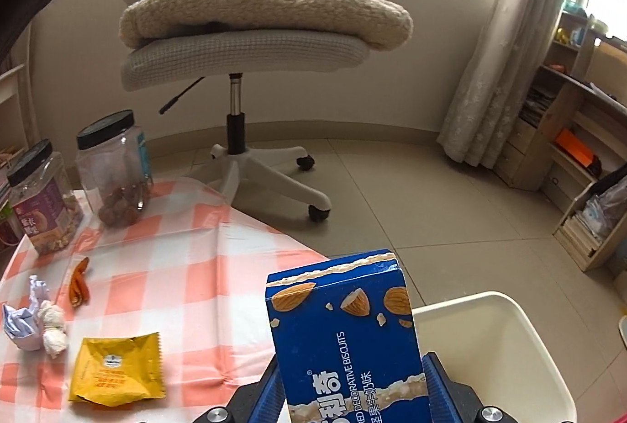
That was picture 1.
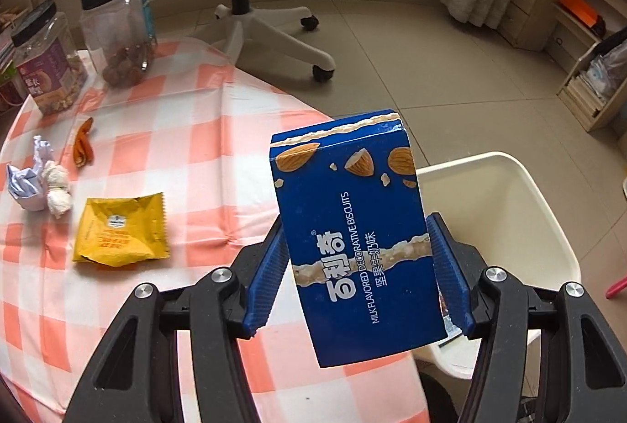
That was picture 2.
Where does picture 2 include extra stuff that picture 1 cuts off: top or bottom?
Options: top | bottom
bottom
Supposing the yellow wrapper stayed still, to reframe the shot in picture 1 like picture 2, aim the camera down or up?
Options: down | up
down
